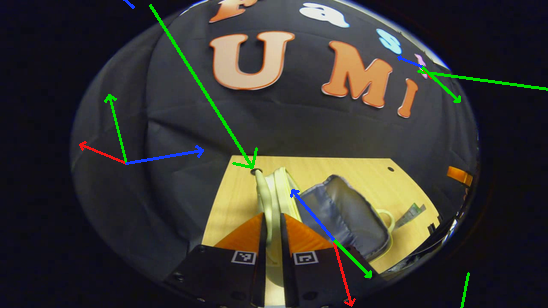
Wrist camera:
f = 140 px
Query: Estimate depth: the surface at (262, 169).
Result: approx. 0.647 m
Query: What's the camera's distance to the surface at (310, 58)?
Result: approx. 0.408 m
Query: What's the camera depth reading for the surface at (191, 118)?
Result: approx. 0.568 m
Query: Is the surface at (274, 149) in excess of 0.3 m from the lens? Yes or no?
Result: yes
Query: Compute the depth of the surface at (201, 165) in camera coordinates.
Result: approx. 0.718 m
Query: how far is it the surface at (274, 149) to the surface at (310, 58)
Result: approx. 0.560 m
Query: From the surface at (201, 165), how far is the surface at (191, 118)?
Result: approx. 0.312 m
